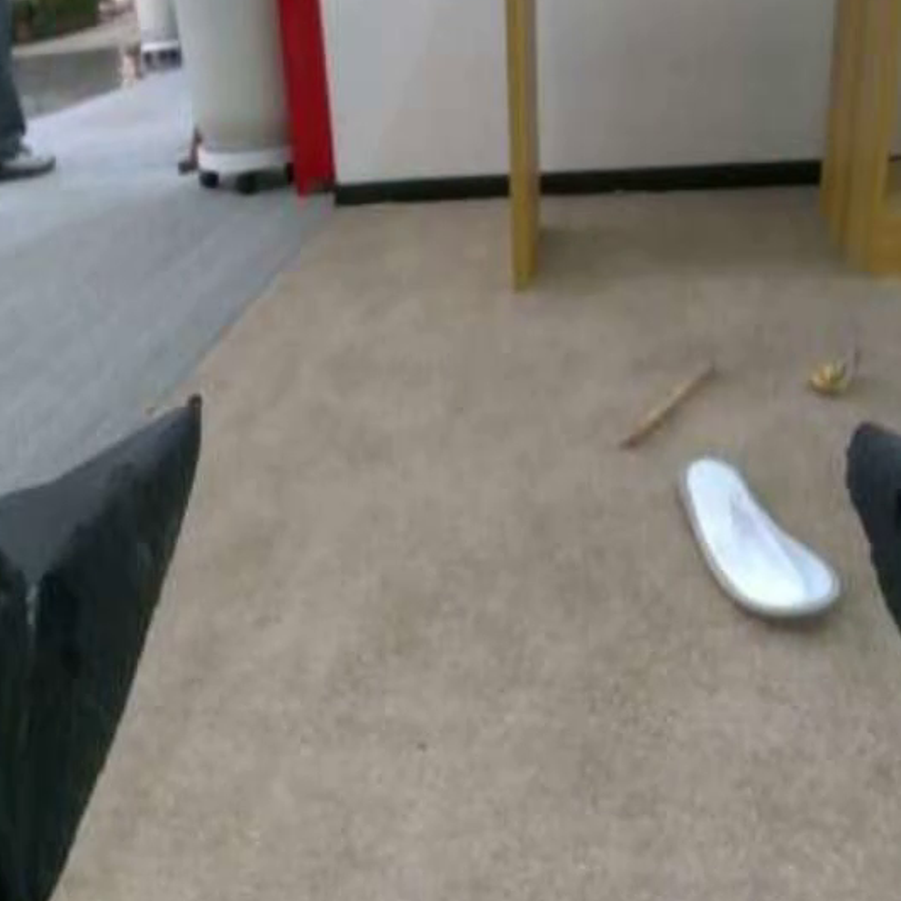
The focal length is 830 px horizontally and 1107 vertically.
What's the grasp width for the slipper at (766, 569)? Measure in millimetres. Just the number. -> 84
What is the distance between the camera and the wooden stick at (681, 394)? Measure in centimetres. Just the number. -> 119.6
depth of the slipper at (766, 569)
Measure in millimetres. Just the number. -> 841
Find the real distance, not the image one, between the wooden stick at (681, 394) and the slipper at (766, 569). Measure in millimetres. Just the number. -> 386
